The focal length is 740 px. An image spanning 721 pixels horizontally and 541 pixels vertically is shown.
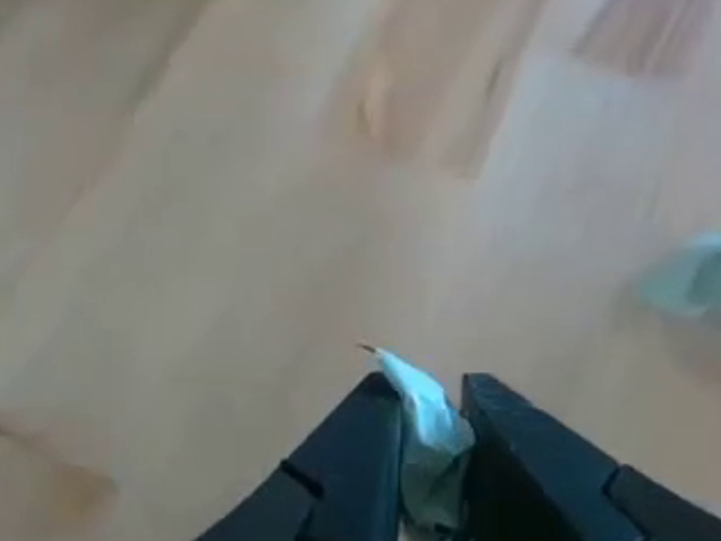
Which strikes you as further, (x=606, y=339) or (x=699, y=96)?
(x=699, y=96)

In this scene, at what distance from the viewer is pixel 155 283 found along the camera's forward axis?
0.547 ft

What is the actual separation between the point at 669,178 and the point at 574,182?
0.077ft

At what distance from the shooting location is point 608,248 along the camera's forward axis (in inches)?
6.67

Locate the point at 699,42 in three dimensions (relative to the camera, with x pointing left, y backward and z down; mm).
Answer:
(-92, -199, -62)

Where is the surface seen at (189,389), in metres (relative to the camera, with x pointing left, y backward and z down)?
(0.036, -0.155, 0.025)

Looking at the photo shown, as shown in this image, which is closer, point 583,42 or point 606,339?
point 606,339

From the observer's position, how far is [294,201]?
0.177 metres

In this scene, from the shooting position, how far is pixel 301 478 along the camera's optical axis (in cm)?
7.2

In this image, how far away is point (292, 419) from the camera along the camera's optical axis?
0.497ft

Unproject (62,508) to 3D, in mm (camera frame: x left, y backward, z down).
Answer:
(58, -143, 46)

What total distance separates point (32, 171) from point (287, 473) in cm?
13.7

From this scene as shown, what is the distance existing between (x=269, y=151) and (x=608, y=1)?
0.105 metres

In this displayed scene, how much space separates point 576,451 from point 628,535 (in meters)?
0.018

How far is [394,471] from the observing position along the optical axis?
7.7cm

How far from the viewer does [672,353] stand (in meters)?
0.157

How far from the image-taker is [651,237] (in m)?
0.170

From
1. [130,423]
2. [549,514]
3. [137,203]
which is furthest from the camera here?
[137,203]

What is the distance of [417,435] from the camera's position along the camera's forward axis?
0.095 metres

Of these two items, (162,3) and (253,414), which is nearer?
(253,414)

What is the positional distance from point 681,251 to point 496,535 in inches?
4.10

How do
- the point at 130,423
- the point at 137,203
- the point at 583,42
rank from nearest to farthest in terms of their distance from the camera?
the point at 130,423 → the point at 137,203 → the point at 583,42
